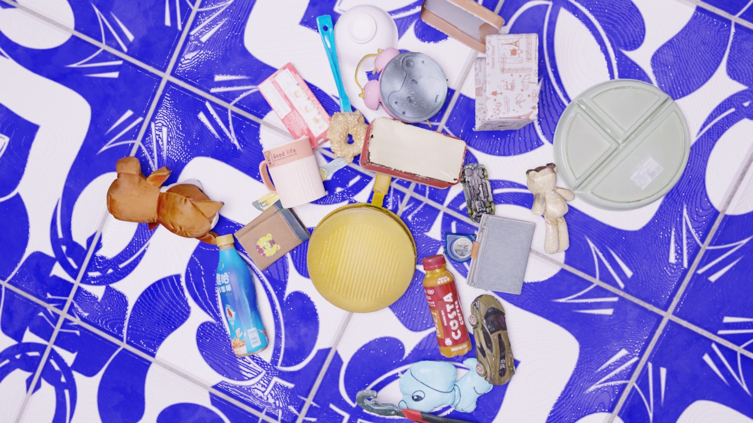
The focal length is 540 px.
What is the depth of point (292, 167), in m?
0.897
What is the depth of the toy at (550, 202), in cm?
92.8
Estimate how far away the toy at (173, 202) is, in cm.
96.3
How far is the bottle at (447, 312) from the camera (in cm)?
94.8
